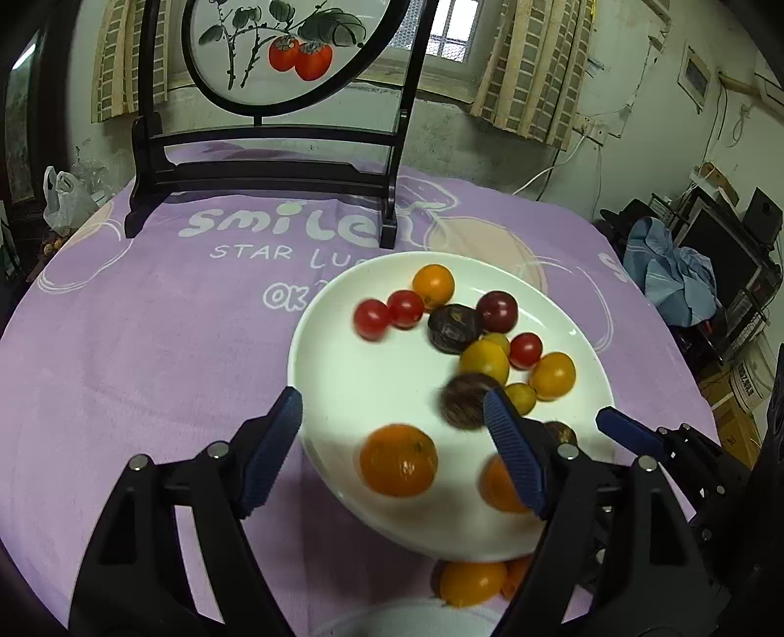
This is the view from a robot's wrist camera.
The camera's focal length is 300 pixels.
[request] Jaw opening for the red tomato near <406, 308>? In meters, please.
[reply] about 0.027 m
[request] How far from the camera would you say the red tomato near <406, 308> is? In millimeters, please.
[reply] about 231 mm
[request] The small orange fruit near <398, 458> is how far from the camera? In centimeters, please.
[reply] about 13.9 cm
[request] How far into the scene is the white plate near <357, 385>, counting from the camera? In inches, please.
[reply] about 8.0 in
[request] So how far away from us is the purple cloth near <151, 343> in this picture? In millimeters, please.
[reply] about 183 mm
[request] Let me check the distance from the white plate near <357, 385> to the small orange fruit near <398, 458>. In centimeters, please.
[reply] about 7.3 cm
